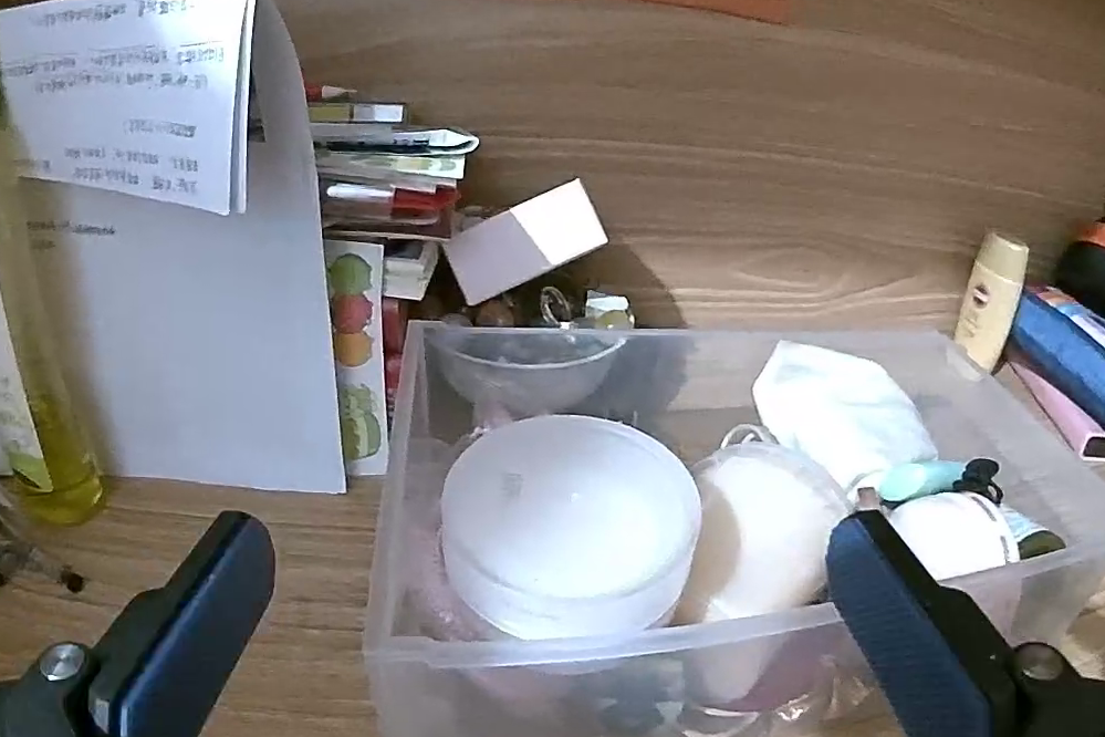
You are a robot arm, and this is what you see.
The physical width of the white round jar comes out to 62mm.
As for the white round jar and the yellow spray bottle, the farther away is the yellow spray bottle.
